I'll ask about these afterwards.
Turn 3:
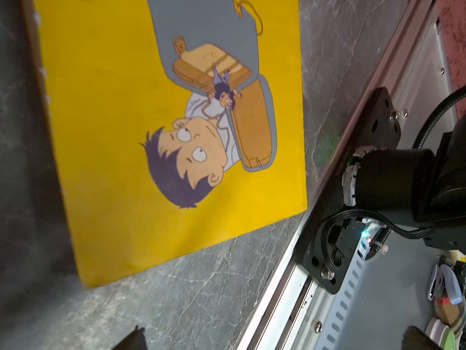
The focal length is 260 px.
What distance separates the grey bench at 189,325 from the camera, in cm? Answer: 15.6
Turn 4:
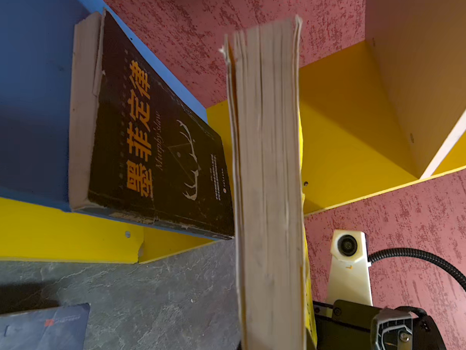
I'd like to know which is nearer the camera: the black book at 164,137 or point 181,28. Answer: black book at 164,137
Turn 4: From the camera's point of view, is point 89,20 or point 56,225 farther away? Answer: point 56,225
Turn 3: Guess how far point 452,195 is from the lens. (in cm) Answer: 13.4
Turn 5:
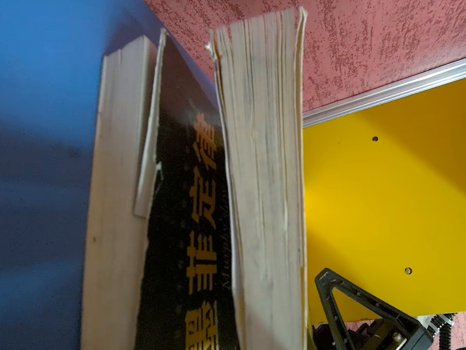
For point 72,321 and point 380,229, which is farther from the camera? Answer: point 380,229
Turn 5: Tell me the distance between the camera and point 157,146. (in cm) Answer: 10.3
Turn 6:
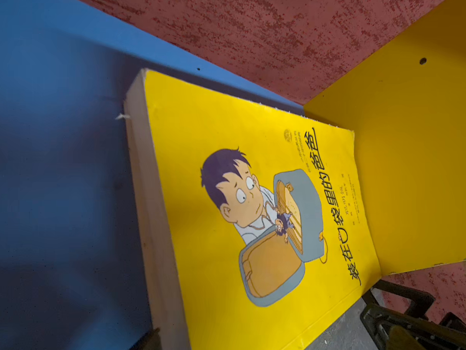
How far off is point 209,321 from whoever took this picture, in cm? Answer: 10.7
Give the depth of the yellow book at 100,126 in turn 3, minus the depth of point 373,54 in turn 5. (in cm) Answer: -39.1
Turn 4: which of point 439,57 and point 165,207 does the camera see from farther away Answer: point 165,207
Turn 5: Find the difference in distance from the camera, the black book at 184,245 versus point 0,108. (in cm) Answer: 2.1
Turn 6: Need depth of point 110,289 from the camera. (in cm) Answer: 12.1
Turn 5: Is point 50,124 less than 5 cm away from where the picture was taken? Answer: no
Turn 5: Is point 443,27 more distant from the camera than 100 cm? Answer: no
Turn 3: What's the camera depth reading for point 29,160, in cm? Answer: 11.6
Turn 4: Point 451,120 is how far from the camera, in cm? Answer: 16.7
